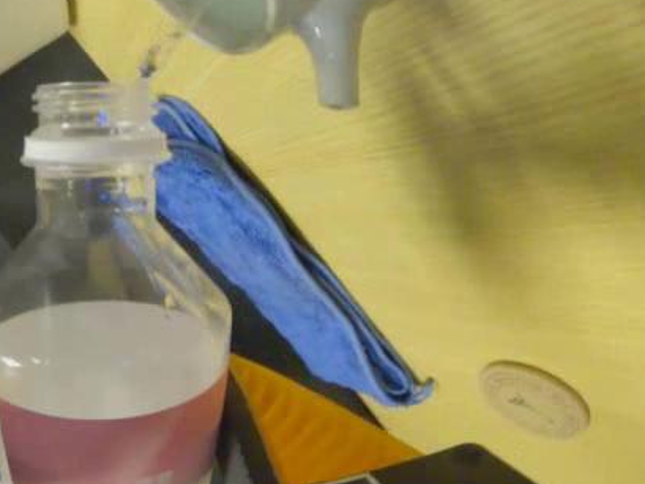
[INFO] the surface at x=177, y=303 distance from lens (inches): 4
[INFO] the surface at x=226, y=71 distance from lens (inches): 11
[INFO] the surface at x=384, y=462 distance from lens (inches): 4
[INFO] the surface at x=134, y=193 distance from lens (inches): 4
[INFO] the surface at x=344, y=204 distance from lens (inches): 12
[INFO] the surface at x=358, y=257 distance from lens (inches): 14
